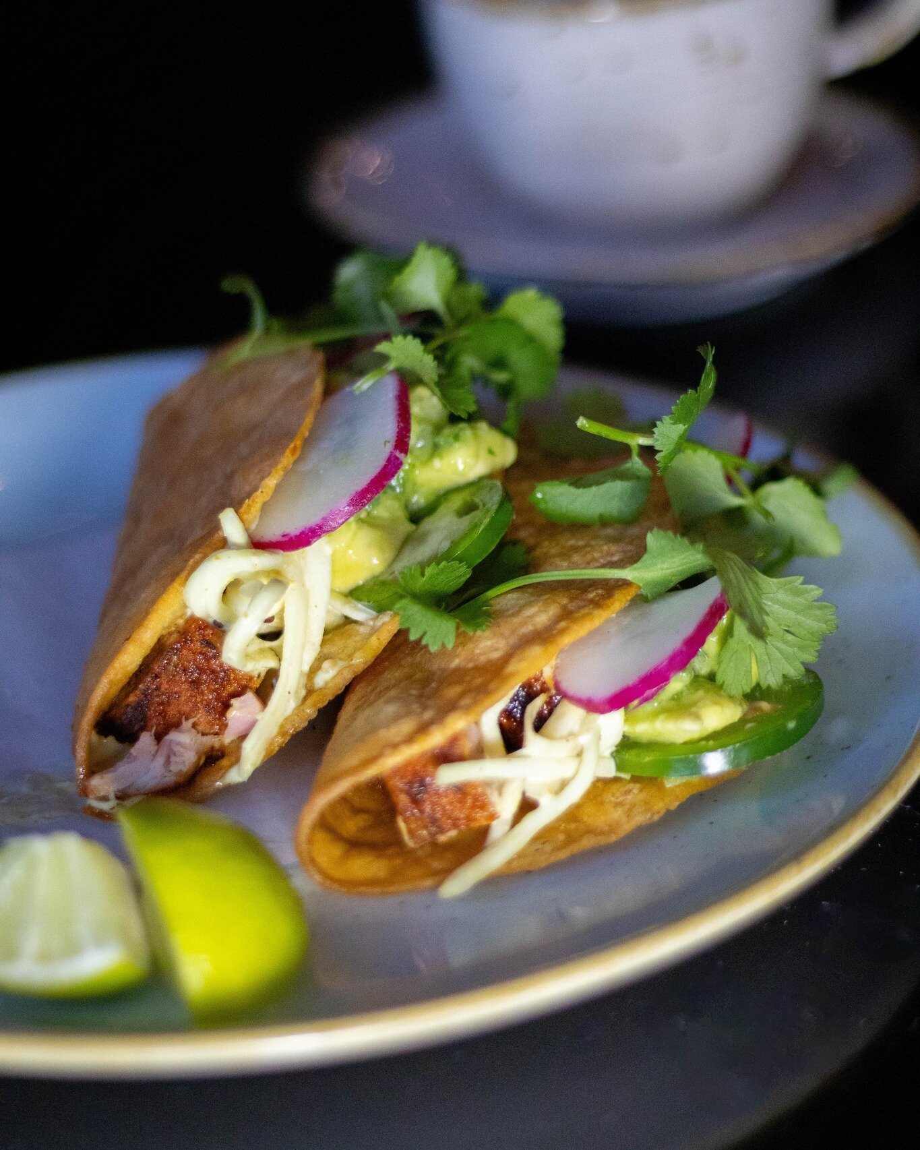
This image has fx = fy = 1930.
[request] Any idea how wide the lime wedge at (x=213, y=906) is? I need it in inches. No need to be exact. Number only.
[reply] 1
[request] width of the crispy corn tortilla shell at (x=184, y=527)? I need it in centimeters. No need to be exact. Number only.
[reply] 6
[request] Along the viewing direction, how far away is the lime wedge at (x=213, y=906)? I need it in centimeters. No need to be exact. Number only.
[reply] 33
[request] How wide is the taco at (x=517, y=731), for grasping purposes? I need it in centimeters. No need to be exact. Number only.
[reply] 7
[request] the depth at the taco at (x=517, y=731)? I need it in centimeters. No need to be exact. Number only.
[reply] 38
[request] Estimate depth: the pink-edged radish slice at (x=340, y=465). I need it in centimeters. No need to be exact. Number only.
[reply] 39
